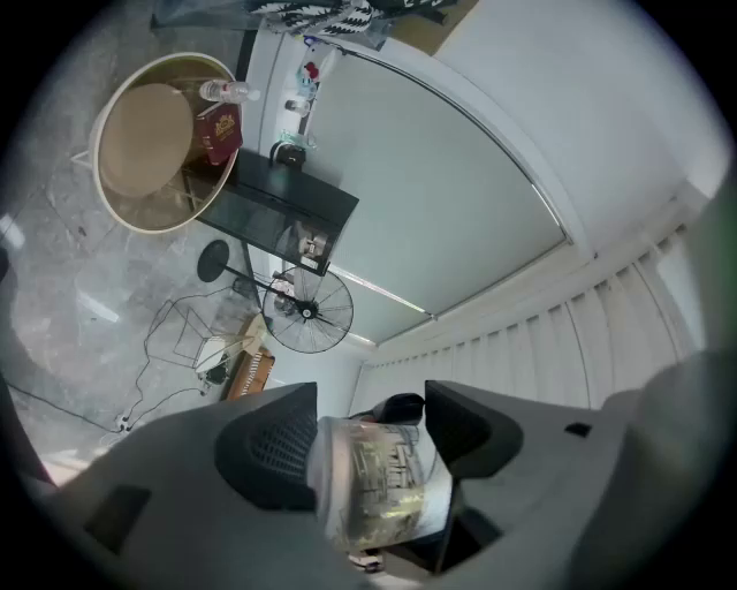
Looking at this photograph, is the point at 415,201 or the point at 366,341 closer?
the point at 415,201

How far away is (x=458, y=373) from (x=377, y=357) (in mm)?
2027

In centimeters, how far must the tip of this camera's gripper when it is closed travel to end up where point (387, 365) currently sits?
369.7

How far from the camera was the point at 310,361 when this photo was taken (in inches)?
148.73

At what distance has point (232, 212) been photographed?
0.779 meters

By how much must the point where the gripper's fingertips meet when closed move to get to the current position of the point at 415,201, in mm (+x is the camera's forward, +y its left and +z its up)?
(1072, -322, 766)

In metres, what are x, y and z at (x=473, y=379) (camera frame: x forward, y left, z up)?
(1.731, -1.194, -0.971)

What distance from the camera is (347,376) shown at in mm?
3960

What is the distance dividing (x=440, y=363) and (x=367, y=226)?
208.8 cm

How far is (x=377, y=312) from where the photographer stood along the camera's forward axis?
2.577 meters

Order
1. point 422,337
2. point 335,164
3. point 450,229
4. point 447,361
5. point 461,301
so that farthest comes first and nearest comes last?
point 422,337, point 447,361, point 461,301, point 450,229, point 335,164

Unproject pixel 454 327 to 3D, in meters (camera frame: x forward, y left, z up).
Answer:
(2.104, -1.079, -0.411)

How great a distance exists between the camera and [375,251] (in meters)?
1.674

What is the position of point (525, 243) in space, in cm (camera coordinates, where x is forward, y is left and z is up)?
(117.3, -133.6, 45.5)

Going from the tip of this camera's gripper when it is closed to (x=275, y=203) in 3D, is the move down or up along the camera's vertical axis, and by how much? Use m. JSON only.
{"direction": "up", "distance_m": 0.505}

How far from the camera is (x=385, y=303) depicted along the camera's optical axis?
2.351 meters

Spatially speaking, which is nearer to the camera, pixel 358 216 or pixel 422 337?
pixel 358 216

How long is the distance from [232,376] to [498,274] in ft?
14.407

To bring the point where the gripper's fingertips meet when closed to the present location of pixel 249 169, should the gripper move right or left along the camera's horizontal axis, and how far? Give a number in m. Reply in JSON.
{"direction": "left", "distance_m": 0.702}

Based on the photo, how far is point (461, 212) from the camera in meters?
1.157

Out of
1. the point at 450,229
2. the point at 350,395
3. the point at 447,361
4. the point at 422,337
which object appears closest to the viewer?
the point at 450,229

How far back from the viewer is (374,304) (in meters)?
2.417

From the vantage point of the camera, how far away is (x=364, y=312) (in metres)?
2.651

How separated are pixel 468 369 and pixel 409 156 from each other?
2.243 m

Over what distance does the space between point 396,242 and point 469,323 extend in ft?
4.314

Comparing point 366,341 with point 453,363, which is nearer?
point 453,363

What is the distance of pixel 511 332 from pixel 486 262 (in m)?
0.874
